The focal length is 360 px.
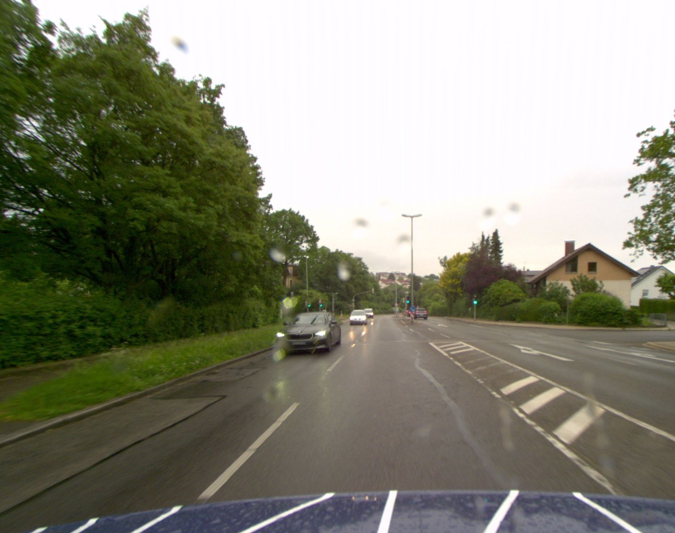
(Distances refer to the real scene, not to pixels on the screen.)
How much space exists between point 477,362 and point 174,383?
7.57m

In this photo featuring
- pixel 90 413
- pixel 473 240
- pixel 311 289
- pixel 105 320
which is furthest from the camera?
pixel 311 289

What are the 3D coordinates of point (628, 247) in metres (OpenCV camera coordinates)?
(19.76, -1.41, 21.78)

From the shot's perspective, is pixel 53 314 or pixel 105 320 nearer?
pixel 53 314

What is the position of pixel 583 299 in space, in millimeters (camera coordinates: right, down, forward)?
(21483, 2755, 28086)

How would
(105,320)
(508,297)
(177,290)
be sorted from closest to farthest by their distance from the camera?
(105,320), (177,290), (508,297)

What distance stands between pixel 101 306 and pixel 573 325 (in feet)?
103

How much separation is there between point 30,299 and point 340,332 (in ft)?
32.5

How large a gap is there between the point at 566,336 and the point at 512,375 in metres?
14.4

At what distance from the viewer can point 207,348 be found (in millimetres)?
12152

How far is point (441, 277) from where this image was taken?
61.7 metres

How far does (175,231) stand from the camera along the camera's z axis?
1280 centimetres

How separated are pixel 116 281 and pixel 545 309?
3097cm

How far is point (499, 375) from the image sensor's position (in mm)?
7394

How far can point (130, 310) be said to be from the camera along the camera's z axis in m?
14.1

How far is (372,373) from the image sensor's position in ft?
29.1

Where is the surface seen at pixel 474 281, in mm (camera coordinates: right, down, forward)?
(18947, 2051, 46636)

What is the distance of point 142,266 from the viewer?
1692 cm

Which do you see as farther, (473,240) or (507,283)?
(473,240)

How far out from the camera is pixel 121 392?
23.7 feet

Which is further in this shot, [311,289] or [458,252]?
[311,289]

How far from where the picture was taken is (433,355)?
11179mm

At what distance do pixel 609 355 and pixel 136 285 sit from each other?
18307mm
